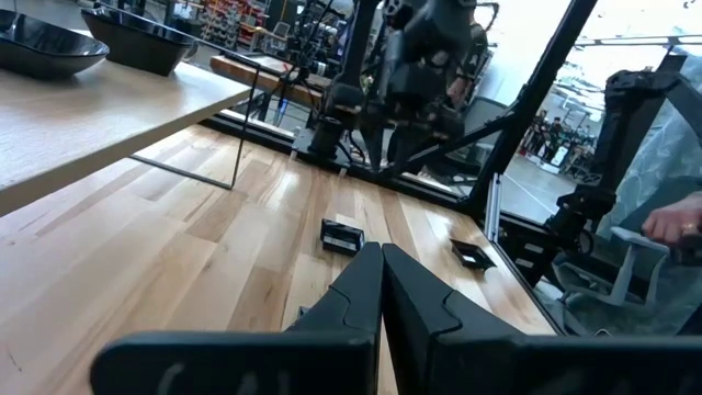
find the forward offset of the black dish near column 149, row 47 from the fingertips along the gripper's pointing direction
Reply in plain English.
26.6 centimetres from the fingertips.

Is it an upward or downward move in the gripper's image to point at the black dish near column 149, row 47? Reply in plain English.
It has to go up to point at the black dish near column 149, row 47.

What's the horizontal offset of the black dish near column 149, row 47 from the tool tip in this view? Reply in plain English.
Approximately 20.4 centimetres to the left.

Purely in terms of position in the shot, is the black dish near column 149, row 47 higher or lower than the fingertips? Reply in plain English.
In the shot, the black dish near column 149, row 47 appears higher than the fingertips.

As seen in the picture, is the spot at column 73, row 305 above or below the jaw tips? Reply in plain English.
In the picture, the spot at column 73, row 305 is below the jaw tips.

